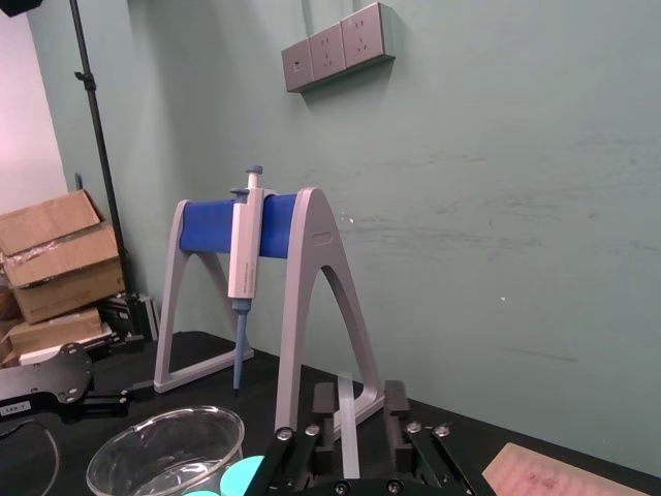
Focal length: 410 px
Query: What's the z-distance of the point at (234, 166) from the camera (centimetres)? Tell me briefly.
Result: The point at (234, 166) sits 112.1 centimetres from the camera.
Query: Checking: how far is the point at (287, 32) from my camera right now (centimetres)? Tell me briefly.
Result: Measured from the camera, the point at (287, 32) is 89.0 centimetres away.
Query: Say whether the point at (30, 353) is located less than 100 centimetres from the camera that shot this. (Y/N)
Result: N
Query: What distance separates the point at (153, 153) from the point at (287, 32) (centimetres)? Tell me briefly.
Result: The point at (153, 153) and the point at (287, 32) are 79.6 centimetres apart.
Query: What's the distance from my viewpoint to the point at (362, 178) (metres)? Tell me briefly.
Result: In camera coordinates, the point at (362, 178) has a depth of 0.827 metres.
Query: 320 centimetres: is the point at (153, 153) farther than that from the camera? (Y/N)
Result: N
